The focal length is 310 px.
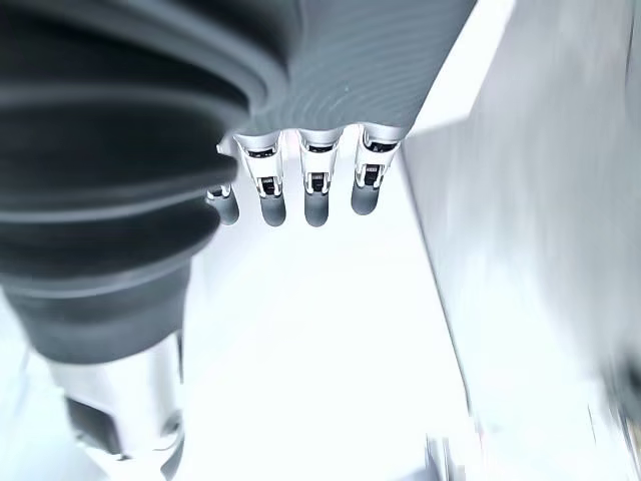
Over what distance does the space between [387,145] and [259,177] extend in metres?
0.059

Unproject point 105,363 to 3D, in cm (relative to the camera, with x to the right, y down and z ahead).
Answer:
(-4.2, 2.2, 6.6)

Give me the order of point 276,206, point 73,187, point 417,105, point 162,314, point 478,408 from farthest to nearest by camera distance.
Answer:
1. point 478,408
2. point 276,206
3. point 417,105
4. point 162,314
5. point 73,187

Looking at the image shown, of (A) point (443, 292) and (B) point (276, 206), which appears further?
(A) point (443, 292)

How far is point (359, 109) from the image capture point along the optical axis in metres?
0.093

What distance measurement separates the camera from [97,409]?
0.079m

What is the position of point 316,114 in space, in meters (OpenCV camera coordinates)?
(0.003, -0.040, 0.089)

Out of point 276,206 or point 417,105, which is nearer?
point 417,105

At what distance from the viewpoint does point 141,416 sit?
7.9 centimetres

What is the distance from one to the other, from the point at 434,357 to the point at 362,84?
0.849m

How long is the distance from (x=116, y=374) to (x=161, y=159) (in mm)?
49

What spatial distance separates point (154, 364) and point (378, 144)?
0.103m

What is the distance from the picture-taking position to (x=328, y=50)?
0.060 metres

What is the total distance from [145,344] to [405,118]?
0.318 ft

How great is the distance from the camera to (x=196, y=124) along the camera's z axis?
0.054 metres

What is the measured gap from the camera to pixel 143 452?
0.092 metres

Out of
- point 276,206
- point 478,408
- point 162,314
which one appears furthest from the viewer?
point 478,408

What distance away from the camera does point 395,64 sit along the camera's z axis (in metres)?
0.074

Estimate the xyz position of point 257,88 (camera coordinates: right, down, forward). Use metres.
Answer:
(-0.009, -0.032, 0.061)

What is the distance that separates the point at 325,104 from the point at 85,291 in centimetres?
7.1

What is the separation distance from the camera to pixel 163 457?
0.312 ft

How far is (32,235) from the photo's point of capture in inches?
1.78

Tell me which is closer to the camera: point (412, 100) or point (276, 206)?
point (412, 100)
